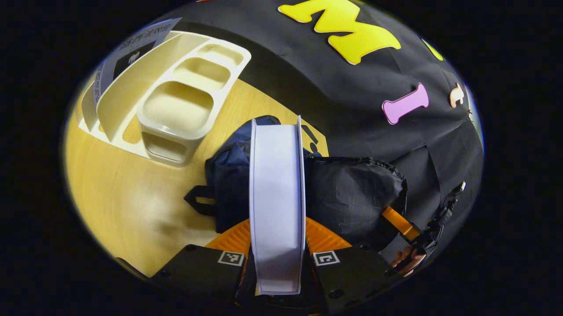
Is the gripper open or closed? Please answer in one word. Open
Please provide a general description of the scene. A wide-angle view shows a gripper with orange fingers around a white, box-like object, with dark fabric items behind it. A cream-coloured tray with several compartments rests on a light wooden surface to the left. On the right, black material bears colourful letters, including a yellow M and a pink I.
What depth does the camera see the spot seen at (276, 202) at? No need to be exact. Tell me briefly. Looks like 101 mm.
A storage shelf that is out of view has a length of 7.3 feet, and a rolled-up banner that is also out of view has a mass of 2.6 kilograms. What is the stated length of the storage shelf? The stated length of the storage shelf is 7.3 feet.
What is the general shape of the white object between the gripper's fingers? Rectangular and upright
